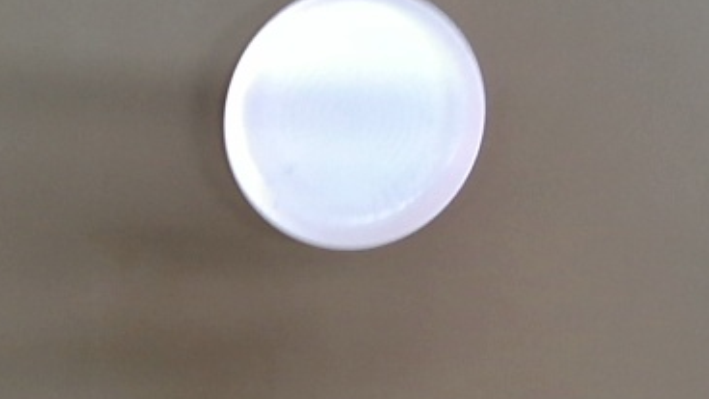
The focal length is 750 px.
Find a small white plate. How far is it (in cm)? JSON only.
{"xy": [353, 114], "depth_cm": 53.6}
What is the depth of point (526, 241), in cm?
59.8
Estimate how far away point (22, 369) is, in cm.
56.4
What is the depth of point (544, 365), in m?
0.644
